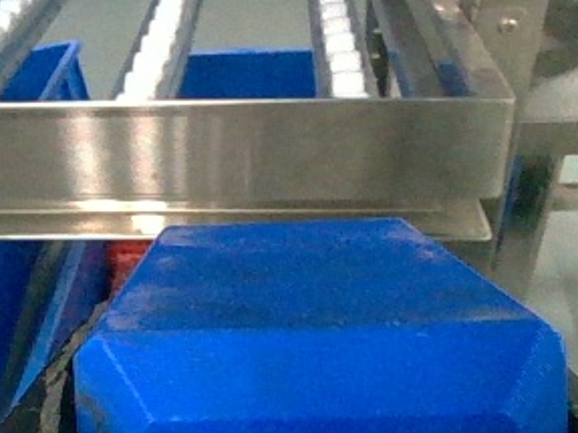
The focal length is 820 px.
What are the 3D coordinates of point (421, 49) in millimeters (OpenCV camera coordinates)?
(97, -125, 603)

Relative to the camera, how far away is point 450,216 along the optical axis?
53.2 cm

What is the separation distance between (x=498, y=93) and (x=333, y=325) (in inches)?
17.38

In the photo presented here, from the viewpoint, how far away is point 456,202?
0.526 metres

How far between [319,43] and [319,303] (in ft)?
2.003

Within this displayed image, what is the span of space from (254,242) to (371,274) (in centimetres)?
2.1

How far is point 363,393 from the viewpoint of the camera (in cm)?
6.9

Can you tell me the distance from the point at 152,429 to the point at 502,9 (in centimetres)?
56.9

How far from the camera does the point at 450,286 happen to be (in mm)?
86

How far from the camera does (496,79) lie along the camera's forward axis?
1.660ft

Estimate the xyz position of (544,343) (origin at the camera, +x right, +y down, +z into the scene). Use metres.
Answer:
(0.024, 0.012, 0.079)

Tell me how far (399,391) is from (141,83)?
54.2cm

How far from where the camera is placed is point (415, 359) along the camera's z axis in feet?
0.233

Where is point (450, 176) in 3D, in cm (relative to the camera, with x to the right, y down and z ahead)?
(9.9, -2.6, 51.2)

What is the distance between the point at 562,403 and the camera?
7.9 centimetres

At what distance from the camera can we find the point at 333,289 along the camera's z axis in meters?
0.083

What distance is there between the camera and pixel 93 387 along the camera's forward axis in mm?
73
